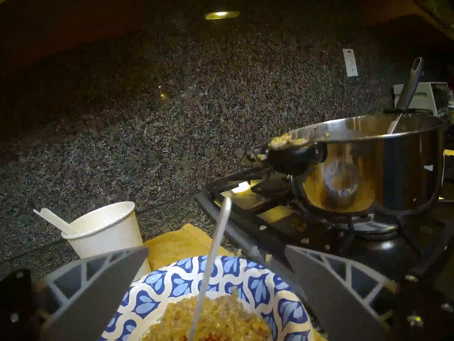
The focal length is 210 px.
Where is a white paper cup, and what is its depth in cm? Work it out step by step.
Location: (107, 229)
Edges: (64, 238), (137, 222)
Span in the image = sqrt((137 - 64)^2 + (238 - 222)^2) = 75 px
Physical span ≈ 7.8 cm
Depth = focal length * physical span / span in the image = 210 * 7.8 / 75 = 21.8 cm
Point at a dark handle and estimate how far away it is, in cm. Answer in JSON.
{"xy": [409, 89], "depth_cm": 24.3}
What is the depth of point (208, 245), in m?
0.316
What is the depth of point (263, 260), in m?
0.250
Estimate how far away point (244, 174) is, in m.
0.564
